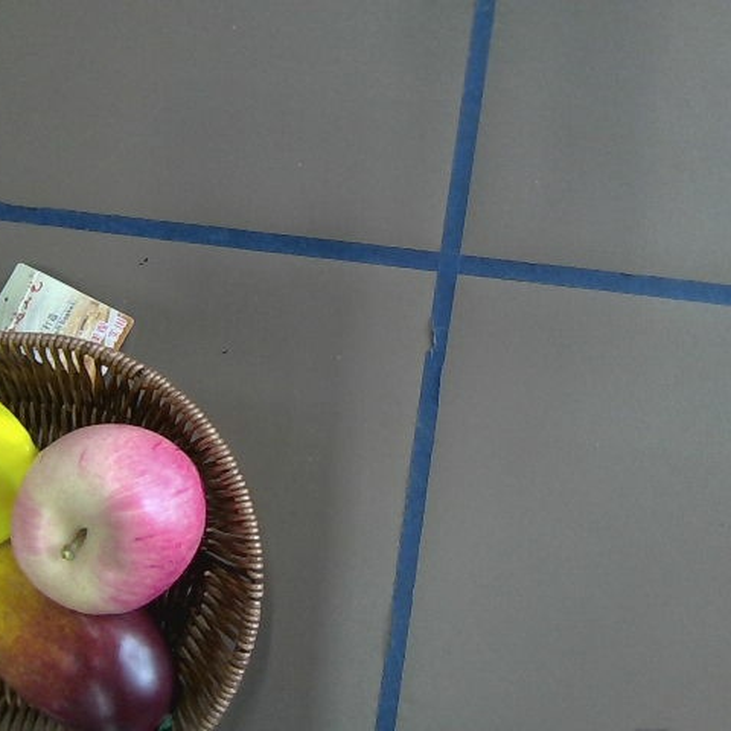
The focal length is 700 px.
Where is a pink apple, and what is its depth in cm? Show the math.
Pixel: (110, 509)
Endpoints: (65, 605), (152, 431)
Apparent size = √((152 − 65)² + (605 − 431)²) = 195 px
Actual size ≈ 8.1 cm
Depth = focal length × actual size / apparent size = 700 × 8.1 / 195 = 29.1 cm
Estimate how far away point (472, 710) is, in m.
0.36
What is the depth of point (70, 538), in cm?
29.5
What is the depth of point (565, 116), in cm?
35.2
